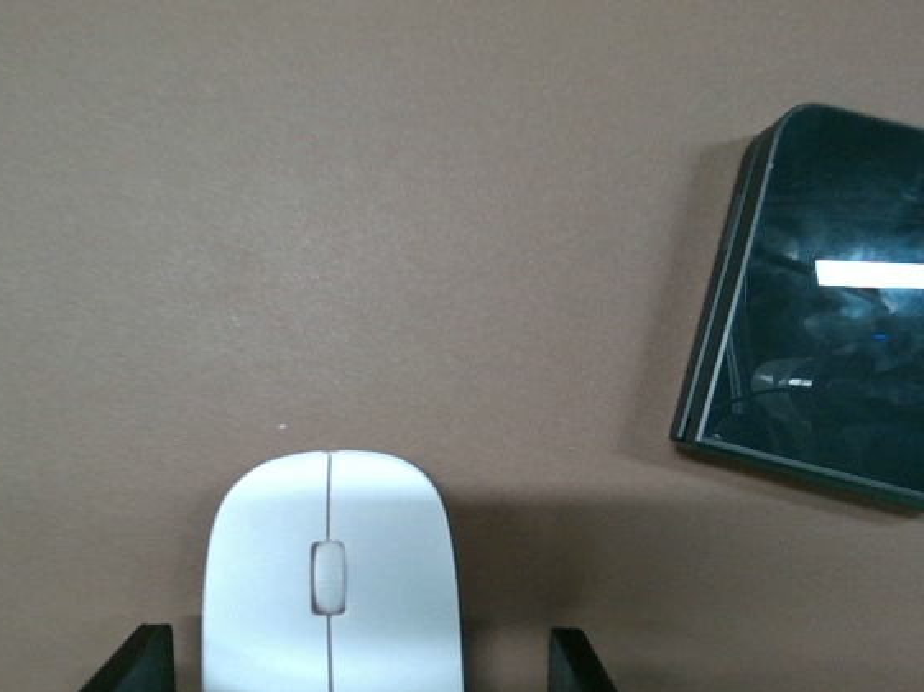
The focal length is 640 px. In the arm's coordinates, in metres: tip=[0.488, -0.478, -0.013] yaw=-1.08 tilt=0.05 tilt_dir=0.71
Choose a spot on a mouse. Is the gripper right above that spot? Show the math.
Mouse: pixel (334, 643)
Where the gripper would land: (363, 642)
Error right in the picture ≈ -0.004 m
Error up in the picture ≈ 0.010 m
Picture right, in the arm's axes = (cos(yaw), sin(yaw)) = (cos(-1.08), sin(-1.08)) = (0.471, -0.882)
Picture up, in the arm's axes = (-sin(yaw), cos(yaw)) = (0.882, 0.471)
Move = error right · picture right + error up · picture up = -0.004 · (0.471, -0.882) + 0.010 · (0.882, 0.471) = (0.007, 0.008) m
Goal = tip + move = (0.488, -0.478) + (0.007, 0.008) = (0.495, -0.470) m
Distance to move = √(0.007² + 0.008²) = 0.011 m
Lined up (within 0.02 m)? 0.011 < 0.02, so yes
